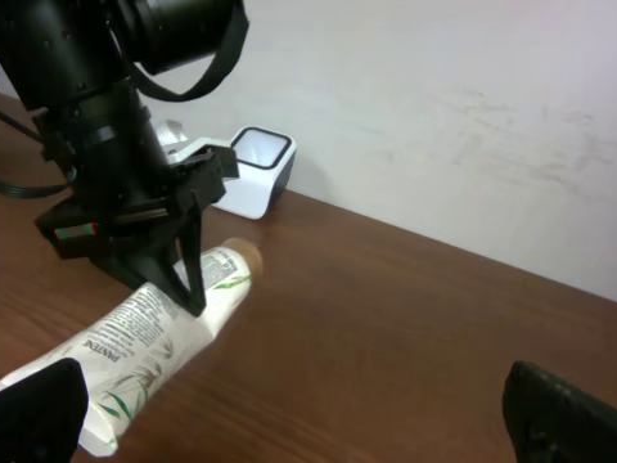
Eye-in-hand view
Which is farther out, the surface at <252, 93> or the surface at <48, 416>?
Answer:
surface at <252, 93>
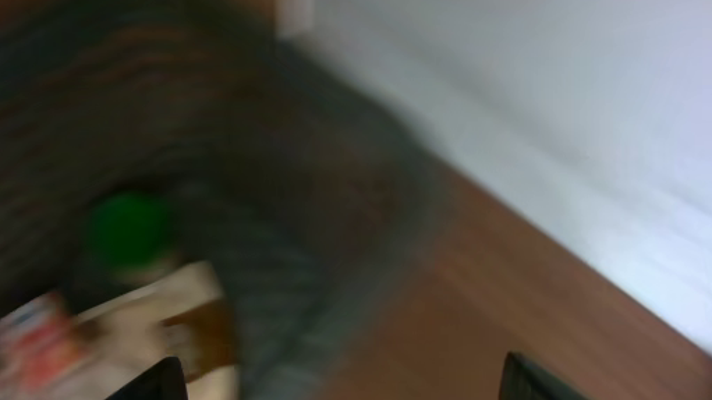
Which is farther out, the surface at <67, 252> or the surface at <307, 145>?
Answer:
surface at <67, 252>
